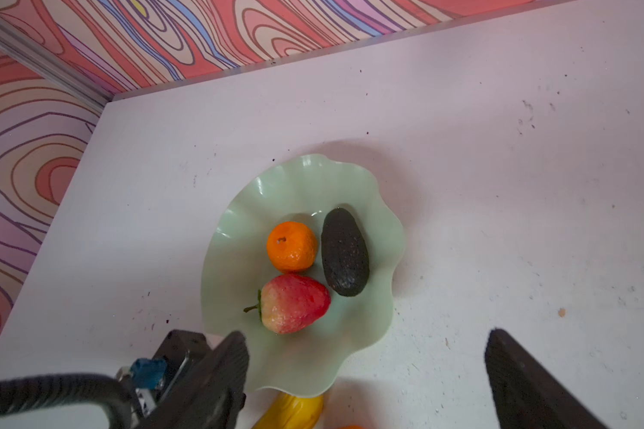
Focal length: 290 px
Q: If the gripper moved sideways into the long yellow fruit @ <288, 421>, which side of the gripper, right or left, would trail behind the contact, as the camera sees it?
A: Right
Q: Reading the image line by line, starting at the top like a page of text, which of the small round orange @ <290, 242> or the long yellow fruit @ <288, 421> comes later?
A: The long yellow fruit
Q: Scanning the photo bottom row first and moving up, which gets encountered later, the long yellow fruit @ <288, 421> or the small round orange @ <290, 242>?
A: The small round orange
